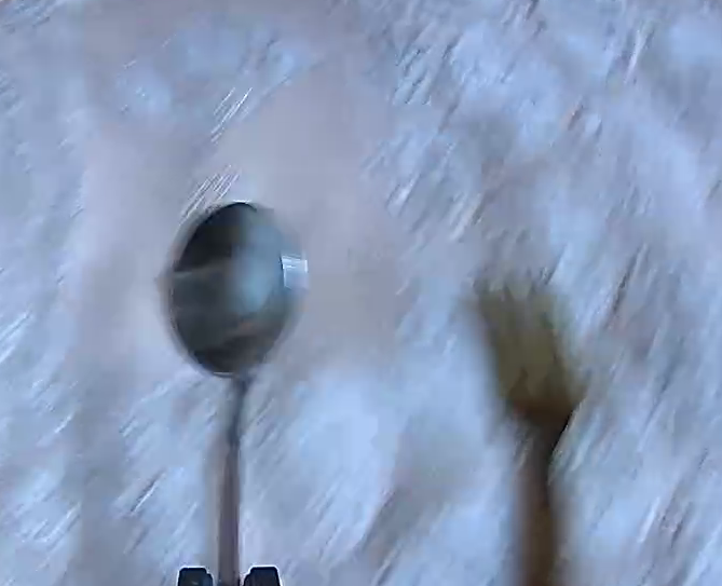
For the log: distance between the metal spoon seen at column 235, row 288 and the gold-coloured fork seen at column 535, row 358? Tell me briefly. About 2.8 inches apart.
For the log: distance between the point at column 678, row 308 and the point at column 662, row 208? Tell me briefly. About 1.0 inches.
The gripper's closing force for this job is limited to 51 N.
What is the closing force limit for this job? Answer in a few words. 51 N
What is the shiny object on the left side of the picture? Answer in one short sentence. It is a metal spoon.
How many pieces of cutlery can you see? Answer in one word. Two
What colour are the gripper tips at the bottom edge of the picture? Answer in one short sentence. The gripper tips are black.
